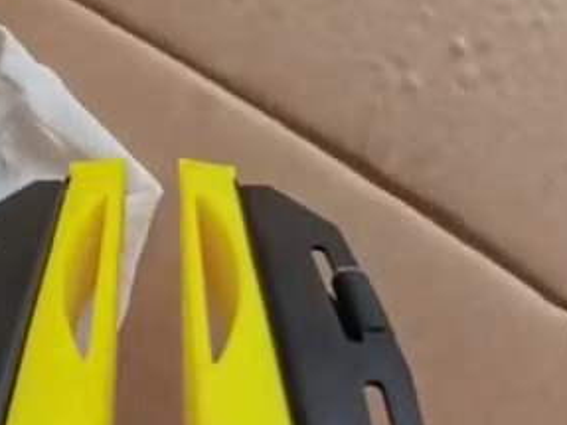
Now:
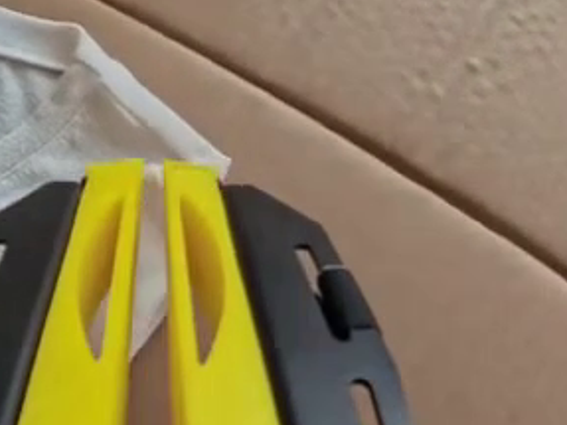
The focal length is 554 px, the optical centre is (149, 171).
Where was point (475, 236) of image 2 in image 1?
[445, 254]
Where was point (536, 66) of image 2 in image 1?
[533, 45]
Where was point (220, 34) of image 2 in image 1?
[167, 19]
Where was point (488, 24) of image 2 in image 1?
out of view
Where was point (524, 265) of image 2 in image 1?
[497, 286]
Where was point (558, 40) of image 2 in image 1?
[562, 11]
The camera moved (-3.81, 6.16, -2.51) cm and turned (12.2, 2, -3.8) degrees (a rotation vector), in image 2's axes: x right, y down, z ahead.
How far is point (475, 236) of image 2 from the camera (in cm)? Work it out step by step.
Match in image 1: (445, 254)
Lens distortion: too large to triangulate
Depth: about 24.3 cm
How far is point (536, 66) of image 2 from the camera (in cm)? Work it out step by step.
Match in image 1: (533, 45)
Lens distortion: too large to triangulate
Depth: about 27.1 cm
